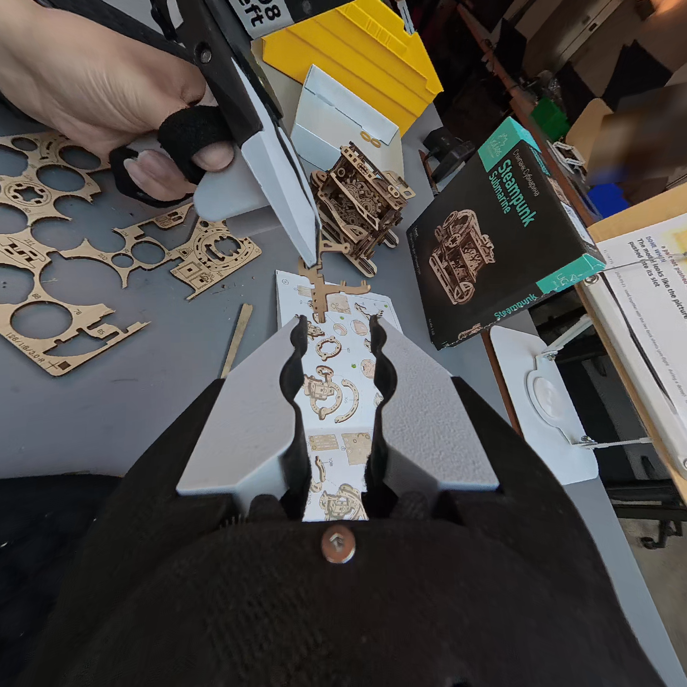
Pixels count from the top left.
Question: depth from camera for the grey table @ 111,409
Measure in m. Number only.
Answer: 0.177

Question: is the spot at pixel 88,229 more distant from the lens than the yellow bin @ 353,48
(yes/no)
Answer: No.

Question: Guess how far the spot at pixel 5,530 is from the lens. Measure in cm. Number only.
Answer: 12.6

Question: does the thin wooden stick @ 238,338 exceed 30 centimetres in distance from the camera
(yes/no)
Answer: No.

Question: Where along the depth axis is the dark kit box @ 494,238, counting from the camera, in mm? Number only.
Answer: 296

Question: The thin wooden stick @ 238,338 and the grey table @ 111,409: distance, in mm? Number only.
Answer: 92

